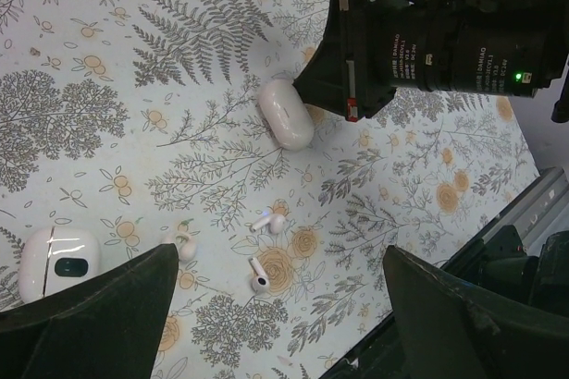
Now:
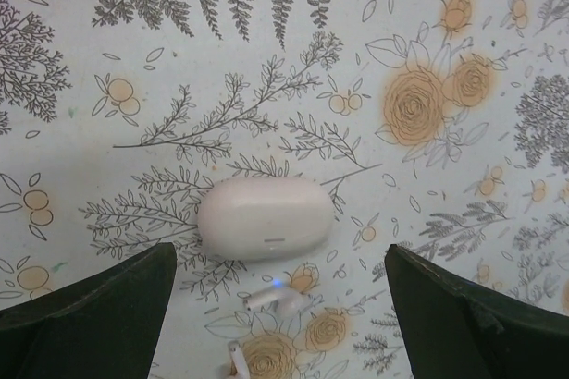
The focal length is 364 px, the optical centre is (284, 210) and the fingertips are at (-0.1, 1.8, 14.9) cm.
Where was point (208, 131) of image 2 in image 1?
[204, 131]
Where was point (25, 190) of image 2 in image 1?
[114, 177]
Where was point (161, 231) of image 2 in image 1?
[192, 190]
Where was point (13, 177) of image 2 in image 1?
[107, 170]
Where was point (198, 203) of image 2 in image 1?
[209, 172]
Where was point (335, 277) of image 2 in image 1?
[298, 206]
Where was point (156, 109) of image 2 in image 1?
[175, 123]
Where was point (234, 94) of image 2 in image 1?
[213, 110]
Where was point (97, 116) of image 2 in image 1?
[145, 131]
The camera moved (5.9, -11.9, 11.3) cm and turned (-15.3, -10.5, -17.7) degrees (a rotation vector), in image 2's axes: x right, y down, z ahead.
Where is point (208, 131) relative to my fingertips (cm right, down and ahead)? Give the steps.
Same point in image 1: (204, 131)
Lens distortion: small
With the camera's turn undone = (204, 131) rotated by (15.3, 10.5, 17.7) degrees = (312, 11)
Disparity in y = 11 - 131 = -120 px
Pixels from centre = 11 - 210 = -199 px
Depth = (focal length · move down - pixels from centre · move ahead) / disparity = (364 · (-11.9) - (-199) · 11.3) / (-120) = (-4331.6 - (-2248.7)) / (-120) = -2082.9 / (-120) = 17.4 cm
Right of the camera = (x - centre x) · depth / focal length = (208 - 284) · 17.4 / 364 = -3.6 cm
Down from the camera = (y - centre y) · depth / focal length = (131 - 210) · 17.4 / 364 = -3.8 cm
Offset = (right, down, depth) - fingertips = (-3.6, -3.8, 17.4) - (-0.1, 1.8, 14.9) = (-3.5, -5.6, 2.5) cm
Would the fingertips close on that exact spot? no
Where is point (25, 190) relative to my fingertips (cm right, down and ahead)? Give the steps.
Same point in image 1: (114, 177)
Lens distortion: small
With the camera's turn undone = (114, 177) rotated by (15.3, 10.5, 17.7) degrees = (212, 39)
Disparity in x = 212 - 25 = 187 px
Pixels from centre = 212 - 284 = -72 px
Depth = (focal length · move right - pixels from centre · move ahead) / disparity = (364 · 5.9 - (-72) · 11.3) / 187 = (2147.6 - (-813.6)) / 187 = 2961.2 / 187 = 15.8 cm
Right of the camera ≈ -11.4 cm
Down from the camera ≈ -0.9 cm
Offset = (right, down, depth) - fingertips = (-11.4, -0.9, 15.8) - (-0.1, 1.8, 14.9) = (-11.3, -2.7, 0.9) cm
Would the fingertips close on that exact spot? no
